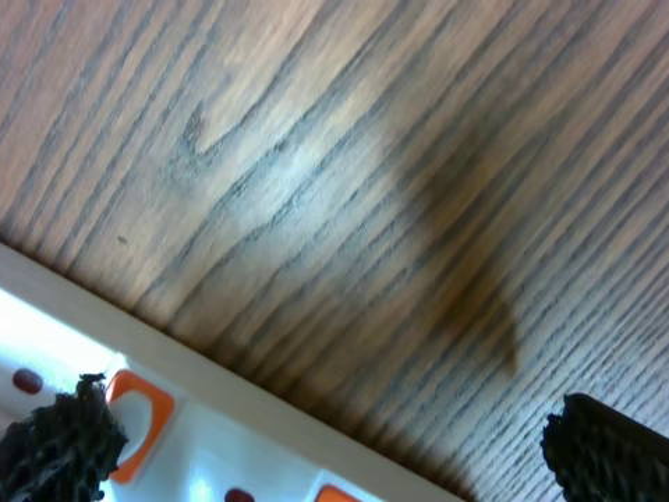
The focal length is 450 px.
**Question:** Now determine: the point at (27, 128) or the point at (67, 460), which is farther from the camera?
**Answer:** The point at (27, 128).

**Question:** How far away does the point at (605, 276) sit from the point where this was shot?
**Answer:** 105 millimetres.

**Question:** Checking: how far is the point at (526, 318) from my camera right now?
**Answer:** 109 millimetres.

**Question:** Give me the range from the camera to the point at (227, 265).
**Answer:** 116 millimetres.

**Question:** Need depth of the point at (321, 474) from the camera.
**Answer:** 101 millimetres.

